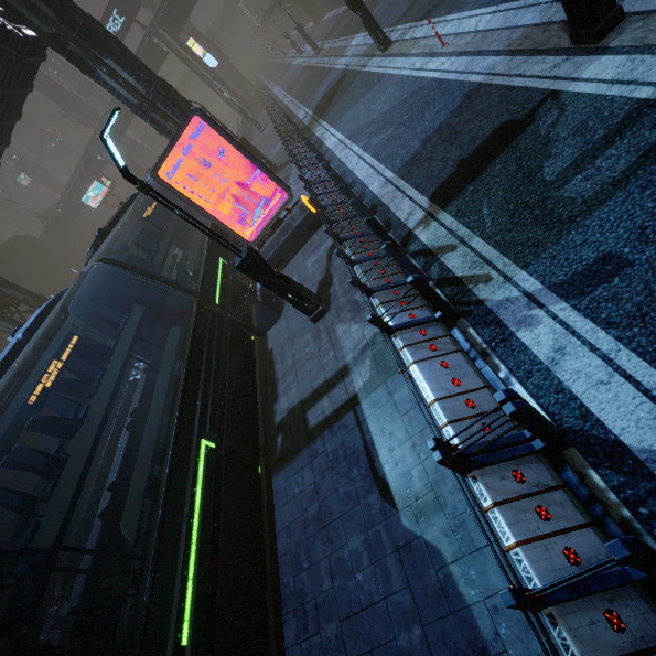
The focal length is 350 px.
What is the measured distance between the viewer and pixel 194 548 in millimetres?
5386

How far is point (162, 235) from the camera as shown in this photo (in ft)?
41.1

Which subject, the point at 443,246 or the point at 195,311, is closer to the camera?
the point at 443,246

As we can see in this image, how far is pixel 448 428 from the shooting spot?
13.8 ft

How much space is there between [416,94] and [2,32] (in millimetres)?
13945

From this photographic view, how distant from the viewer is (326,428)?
6.87 meters

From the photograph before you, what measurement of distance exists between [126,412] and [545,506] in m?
9.19

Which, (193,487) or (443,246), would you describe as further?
(443,246)

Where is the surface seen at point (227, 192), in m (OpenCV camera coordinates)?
(-5.81, -7.79, 20.39)

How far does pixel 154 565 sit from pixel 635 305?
6.97 meters

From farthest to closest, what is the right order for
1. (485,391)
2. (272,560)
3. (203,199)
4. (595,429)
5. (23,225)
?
(23,225)
(203,199)
(272,560)
(485,391)
(595,429)

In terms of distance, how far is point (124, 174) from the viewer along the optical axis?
637 cm

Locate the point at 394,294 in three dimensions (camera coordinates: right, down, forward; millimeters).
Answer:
(1193, -595, 6470)

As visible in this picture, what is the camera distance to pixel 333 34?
2901 centimetres

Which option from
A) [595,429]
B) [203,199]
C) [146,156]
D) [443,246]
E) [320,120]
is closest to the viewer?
[595,429]

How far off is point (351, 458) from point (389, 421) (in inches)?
37.7

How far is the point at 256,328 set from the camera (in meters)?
10.9

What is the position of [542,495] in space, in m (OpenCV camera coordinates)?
(2.09, 1.64, 3.46)

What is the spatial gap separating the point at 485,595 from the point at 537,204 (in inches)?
218

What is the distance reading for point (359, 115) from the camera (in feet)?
47.6

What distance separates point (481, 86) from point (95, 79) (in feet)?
44.5

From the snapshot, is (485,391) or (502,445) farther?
(485,391)

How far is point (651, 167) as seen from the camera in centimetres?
479
